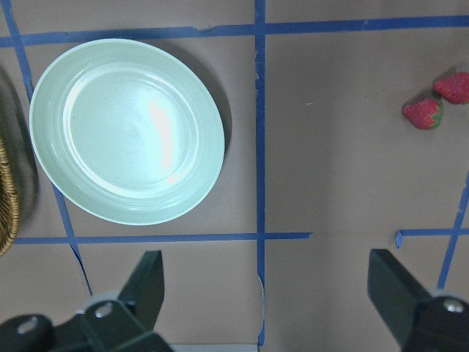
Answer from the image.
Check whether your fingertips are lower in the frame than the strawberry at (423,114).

Yes

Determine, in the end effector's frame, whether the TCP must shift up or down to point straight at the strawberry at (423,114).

Up

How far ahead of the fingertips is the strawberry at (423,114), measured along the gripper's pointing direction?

19.2 centimeters

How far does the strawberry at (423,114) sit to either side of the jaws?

Right 16.2 centimeters

